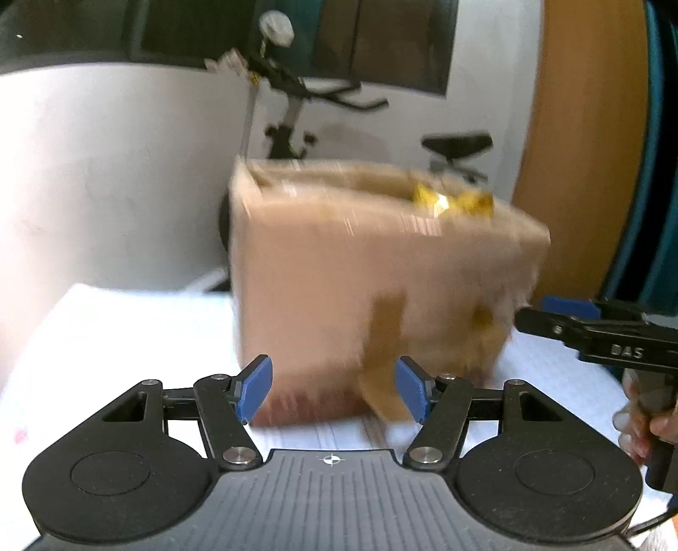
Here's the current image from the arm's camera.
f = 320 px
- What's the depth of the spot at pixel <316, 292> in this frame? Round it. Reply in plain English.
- I'd estimate 22 cm.
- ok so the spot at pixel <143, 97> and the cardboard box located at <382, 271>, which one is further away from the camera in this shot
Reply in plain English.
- The spot at pixel <143, 97> is more distant.
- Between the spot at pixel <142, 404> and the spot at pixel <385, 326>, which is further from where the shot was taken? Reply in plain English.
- It's the spot at pixel <385, 326>.
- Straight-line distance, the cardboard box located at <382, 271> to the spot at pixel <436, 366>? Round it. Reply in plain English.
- Around 13 cm, point to point.
